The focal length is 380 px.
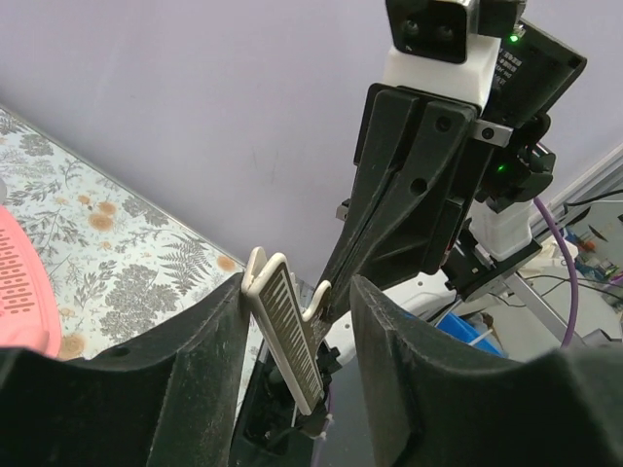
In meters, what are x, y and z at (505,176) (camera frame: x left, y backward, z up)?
(-0.161, -0.302, 0.048)

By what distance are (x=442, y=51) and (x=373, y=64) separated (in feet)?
1.528

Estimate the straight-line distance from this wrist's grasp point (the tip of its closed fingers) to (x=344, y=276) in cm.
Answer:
4.5

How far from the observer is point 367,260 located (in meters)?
0.193

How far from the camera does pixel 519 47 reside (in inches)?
8.99

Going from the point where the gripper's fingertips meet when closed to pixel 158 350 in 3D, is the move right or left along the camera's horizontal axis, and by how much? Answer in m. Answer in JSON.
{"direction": "left", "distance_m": 0.028}

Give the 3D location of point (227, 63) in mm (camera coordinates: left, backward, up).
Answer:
(131, -650, 297)

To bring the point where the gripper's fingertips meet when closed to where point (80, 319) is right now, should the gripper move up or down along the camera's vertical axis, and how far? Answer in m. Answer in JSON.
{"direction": "down", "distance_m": 0.093}

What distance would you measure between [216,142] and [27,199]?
32.1cm

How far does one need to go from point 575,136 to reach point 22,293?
2.688ft

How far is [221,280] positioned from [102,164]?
346 millimetres

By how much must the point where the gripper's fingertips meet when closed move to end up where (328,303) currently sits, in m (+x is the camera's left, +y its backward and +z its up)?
(-0.013, -0.037, -0.014)

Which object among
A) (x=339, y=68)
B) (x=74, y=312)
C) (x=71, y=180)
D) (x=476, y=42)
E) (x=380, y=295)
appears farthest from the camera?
(x=71, y=180)

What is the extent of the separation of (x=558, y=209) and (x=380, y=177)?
613 millimetres

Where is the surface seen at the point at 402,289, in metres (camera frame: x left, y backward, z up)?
(-0.139, -0.536, -0.074)

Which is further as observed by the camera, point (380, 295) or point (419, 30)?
point (419, 30)

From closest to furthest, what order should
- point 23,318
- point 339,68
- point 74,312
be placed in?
point 23,318
point 74,312
point 339,68

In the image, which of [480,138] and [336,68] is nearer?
[480,138]

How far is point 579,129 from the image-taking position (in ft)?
2.051

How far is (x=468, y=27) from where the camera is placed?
17.7 cm

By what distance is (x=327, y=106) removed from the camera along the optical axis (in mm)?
661

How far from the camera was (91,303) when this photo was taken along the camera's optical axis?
1.764 ft

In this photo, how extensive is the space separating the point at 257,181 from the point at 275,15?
11.36 inches

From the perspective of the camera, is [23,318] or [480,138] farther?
[23,318]

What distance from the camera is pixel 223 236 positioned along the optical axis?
0.821m

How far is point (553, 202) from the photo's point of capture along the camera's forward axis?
2.241 feet

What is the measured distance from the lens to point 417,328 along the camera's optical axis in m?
0.091
